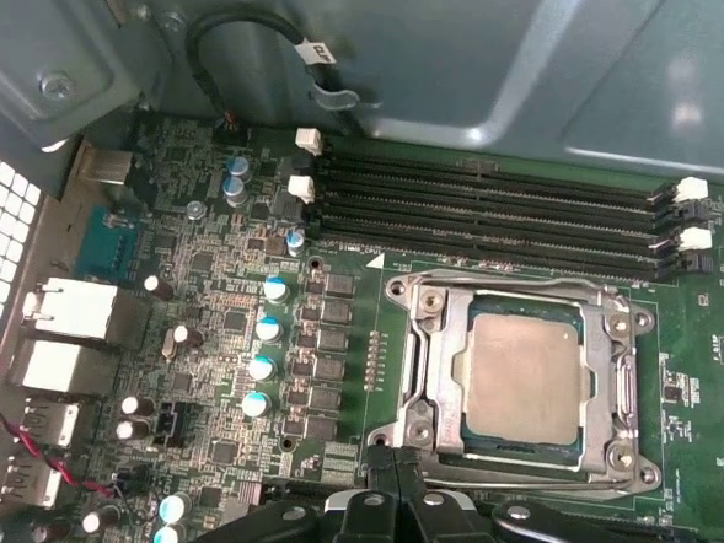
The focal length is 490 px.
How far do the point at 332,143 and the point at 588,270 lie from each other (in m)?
0.113

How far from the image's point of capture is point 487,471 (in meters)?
0.166

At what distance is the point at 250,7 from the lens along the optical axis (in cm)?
14.8

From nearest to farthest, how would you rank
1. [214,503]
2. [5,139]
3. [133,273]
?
[5,139], [214,503], [133,273]

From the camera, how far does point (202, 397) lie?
171 mm

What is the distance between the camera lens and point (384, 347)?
0.178 m

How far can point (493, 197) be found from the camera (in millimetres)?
195

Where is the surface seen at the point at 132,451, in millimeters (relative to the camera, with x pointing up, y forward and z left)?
(-62, 165, 79)

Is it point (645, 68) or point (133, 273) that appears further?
point (133, 273)

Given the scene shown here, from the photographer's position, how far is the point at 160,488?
0.162m

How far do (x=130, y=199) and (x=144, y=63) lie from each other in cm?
5.1

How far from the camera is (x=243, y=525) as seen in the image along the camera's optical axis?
0.095 m

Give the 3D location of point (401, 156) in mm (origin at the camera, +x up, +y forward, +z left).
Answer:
(47, 201, -16)

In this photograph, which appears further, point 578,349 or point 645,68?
point 578,349

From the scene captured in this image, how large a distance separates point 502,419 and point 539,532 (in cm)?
6.9

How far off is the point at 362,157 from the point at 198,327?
0.091m

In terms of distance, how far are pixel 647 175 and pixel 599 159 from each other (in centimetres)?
2.3

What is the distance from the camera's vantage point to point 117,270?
179 mm

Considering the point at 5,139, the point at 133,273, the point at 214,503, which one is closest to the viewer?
the point at 5,139

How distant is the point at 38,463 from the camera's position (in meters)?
0.149

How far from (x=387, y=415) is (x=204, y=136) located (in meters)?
0.133

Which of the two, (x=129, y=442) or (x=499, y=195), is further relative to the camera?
(x=499, y=195)

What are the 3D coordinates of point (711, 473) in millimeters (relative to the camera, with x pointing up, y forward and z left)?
(-72, 170, -124)
